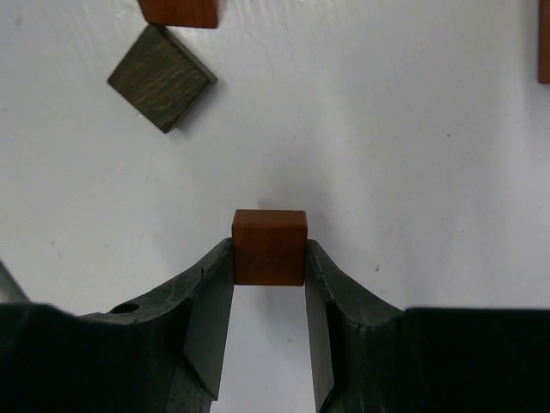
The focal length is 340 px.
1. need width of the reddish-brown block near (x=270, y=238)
1 inch
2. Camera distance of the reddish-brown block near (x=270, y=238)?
5 inches
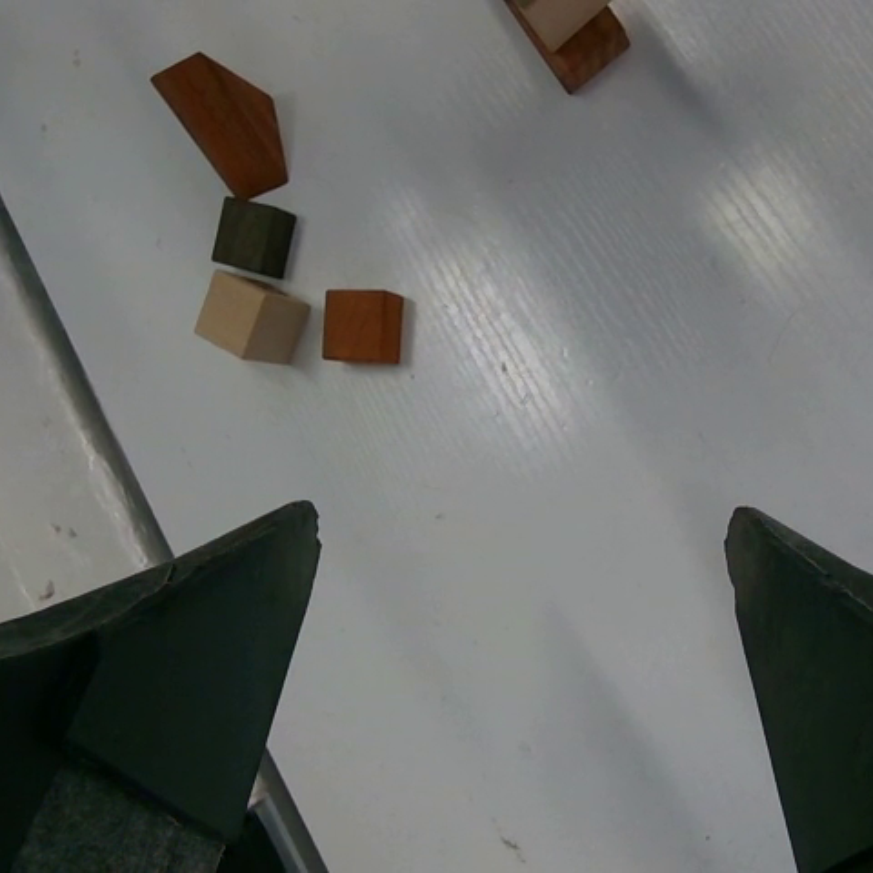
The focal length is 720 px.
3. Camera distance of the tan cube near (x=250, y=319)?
12 inches
